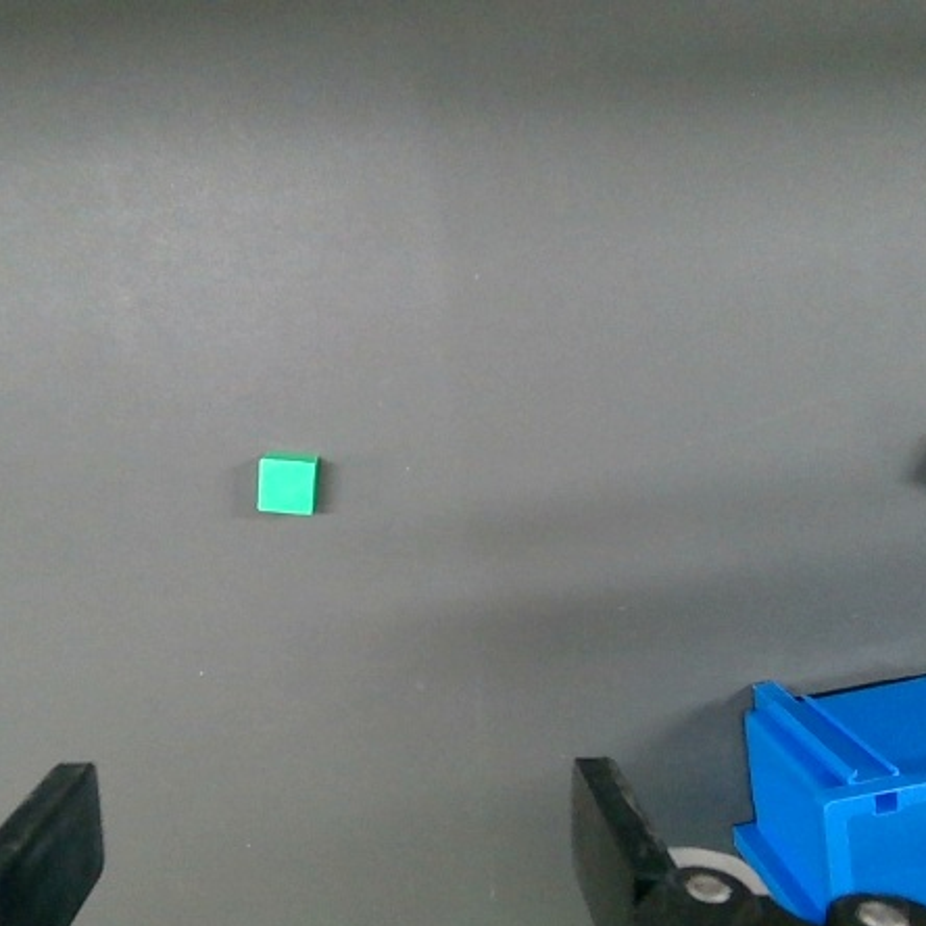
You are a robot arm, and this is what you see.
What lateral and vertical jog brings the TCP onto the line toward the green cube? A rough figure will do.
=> Slide 0.06 meters left and 0.05 meters up.
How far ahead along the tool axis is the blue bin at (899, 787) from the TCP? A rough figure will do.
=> The blue bin is 0.28 meters ahead.
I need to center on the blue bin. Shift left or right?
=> For the blue bin, it's right.
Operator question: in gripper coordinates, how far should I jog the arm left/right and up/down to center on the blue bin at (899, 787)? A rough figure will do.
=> Move the gripper 0.30 meters right and 0.12 meters down.
